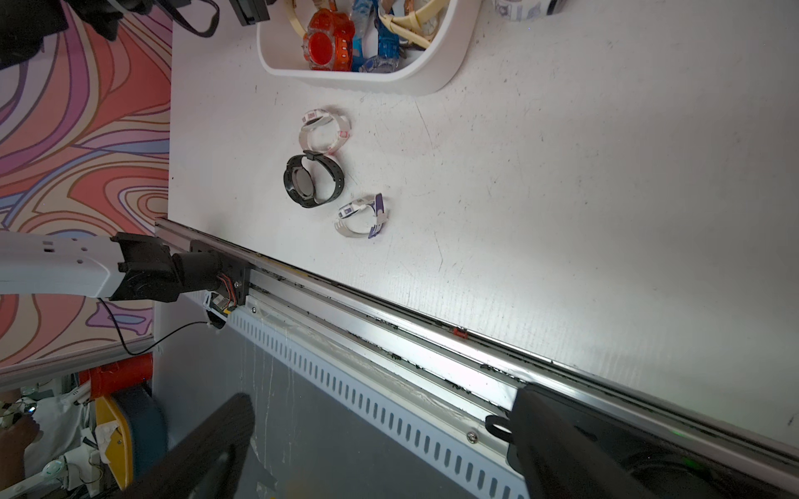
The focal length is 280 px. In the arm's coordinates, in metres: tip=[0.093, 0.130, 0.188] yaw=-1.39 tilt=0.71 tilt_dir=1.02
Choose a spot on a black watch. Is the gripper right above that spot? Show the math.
Black watch: pixel (298, 182)
Going straight down, the gripper lands at: (502, 309)
Offset right in the image ≈ -0.229 m
Offset up in the image ≈ 0.122 m
Image right, in the arm's axes = (cos(yaw), sin(yaw)) = (cos(-1.39), sin(-1.39)) = (0.180, -0.984)
Image up, in the arm's axes = (-sin(yaw), cos(yaw)) = (0.984, 0.180)
Move = offset right × image right + offset up × image up = -0.229 × (0.180, -0.984) + 0.122 × (0.984, 0.180) = (0.079, 0.247) m
Target = tip + move = (0.093, 0.130) + (0.079, 0.247) = (0.172, 0.377) m
Length of the move = √(0.079² + 0.247²) = 0.259 m
Lined up (within 0.02 m)? 0.259 ≥ 0.02, so no
